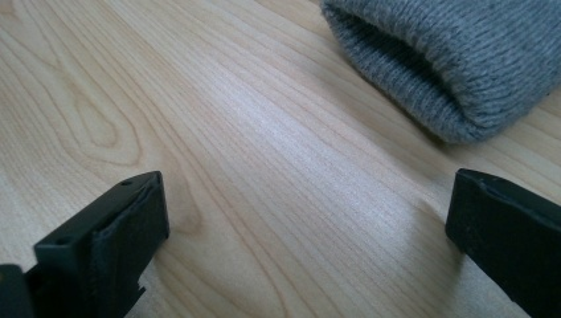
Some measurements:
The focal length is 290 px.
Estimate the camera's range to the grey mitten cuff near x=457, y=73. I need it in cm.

8.4 cm.

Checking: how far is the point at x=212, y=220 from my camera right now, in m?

0.096 m.

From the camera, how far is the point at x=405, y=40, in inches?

3.6 in.

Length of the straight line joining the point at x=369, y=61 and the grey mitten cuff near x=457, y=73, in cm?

4.1 cm.

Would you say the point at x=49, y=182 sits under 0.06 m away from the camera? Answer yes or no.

No.

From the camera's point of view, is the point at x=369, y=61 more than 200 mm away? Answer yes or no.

No.

